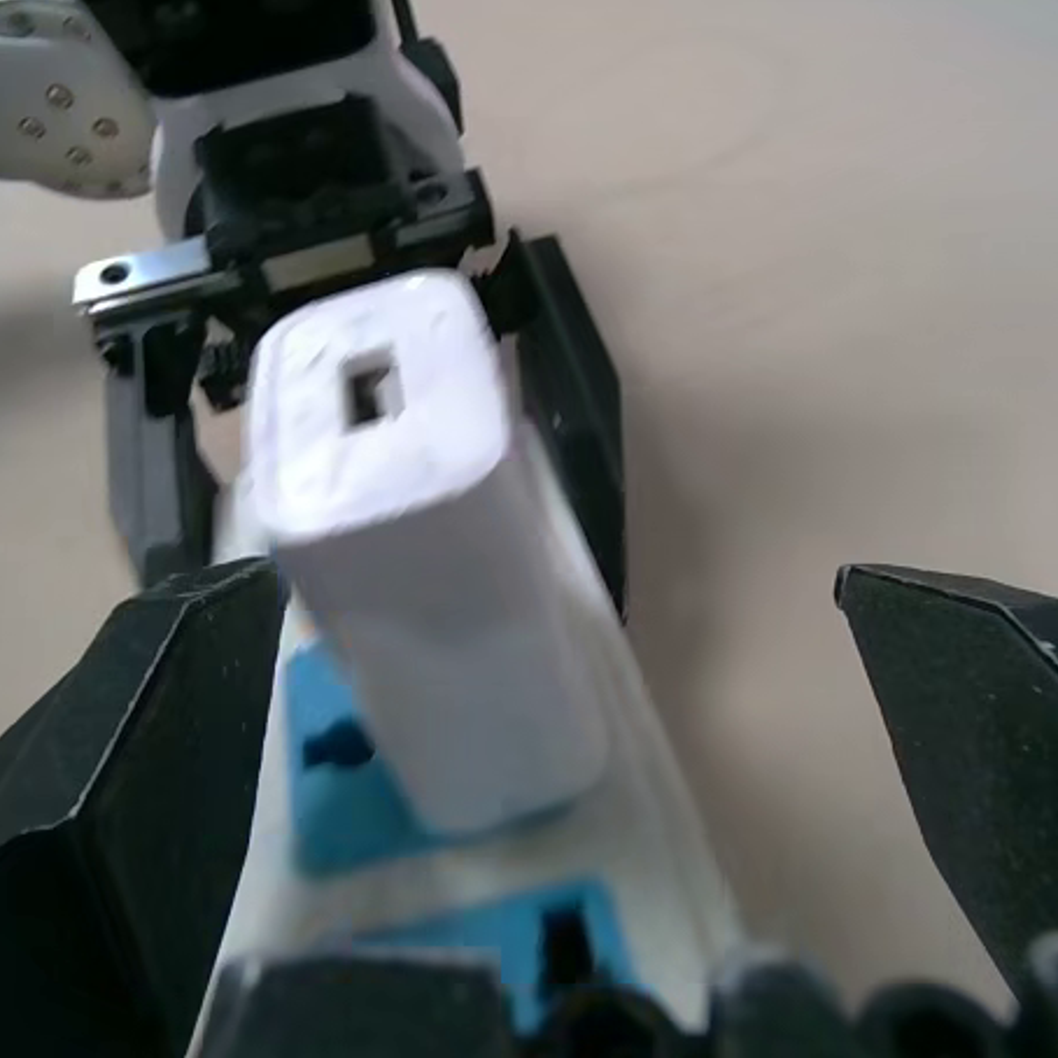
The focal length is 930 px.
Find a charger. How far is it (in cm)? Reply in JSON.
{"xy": [420, 546], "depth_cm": 9.4}
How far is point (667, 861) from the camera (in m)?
0.112
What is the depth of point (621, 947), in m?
0.106
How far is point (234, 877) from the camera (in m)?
0.083
